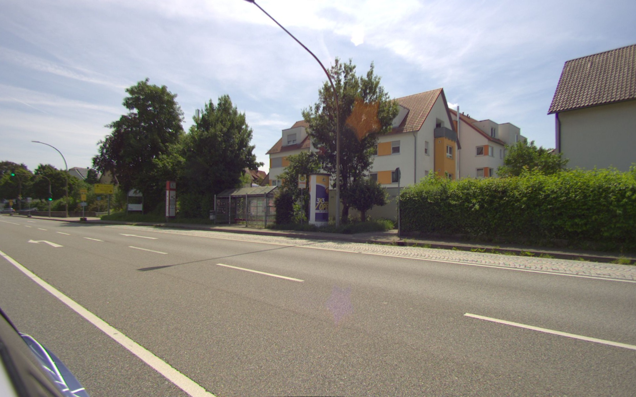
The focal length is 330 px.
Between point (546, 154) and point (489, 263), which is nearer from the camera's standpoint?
point (489, 263)

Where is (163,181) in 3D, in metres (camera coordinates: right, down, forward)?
(-13.64, -1.44, 30.17)

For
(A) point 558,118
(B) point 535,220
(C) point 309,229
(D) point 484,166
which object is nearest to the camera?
(B) point 535,220

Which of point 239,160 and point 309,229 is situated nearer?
point 309,229

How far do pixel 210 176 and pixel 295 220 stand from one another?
8.78 meters

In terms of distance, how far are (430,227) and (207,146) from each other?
1803 cm

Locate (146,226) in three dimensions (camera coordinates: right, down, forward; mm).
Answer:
(-14063, 2362, 27906)

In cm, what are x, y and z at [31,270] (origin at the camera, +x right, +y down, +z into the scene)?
(-681, 173, 799)

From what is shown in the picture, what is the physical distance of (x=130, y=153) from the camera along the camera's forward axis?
1286 inches

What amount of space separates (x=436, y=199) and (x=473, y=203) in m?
1.45

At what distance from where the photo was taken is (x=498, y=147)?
4456 centimetres

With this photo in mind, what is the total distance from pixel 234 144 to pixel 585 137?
929 inches

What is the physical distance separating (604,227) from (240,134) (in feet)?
84.4

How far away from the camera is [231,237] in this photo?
54.5 ft

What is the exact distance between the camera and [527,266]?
7.74 meters

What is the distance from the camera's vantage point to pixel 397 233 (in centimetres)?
1699

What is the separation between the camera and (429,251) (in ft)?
36.9

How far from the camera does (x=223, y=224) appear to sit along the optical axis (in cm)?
2643

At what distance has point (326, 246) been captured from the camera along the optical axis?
12.3 meters

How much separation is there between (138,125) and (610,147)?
129 ft

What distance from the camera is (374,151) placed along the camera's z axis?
2043cm

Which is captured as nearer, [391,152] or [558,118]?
[558,118]

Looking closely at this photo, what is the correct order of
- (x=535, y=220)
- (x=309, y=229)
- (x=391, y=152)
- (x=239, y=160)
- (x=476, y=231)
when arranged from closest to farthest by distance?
(x=535, y=220)
(x=476, y=231)
(x=309, y=229)
(x=239, y=160)
(x=391, y=152)
